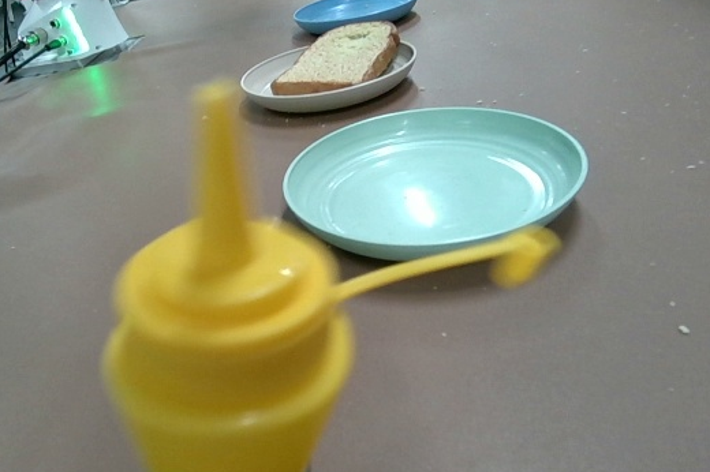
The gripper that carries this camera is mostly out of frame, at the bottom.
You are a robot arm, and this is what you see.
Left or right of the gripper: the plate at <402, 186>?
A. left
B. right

B

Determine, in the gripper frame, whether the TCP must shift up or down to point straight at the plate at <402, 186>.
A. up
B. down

A

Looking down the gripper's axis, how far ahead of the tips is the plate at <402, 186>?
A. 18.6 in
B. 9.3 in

B

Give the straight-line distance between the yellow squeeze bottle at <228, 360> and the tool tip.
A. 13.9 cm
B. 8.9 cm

B

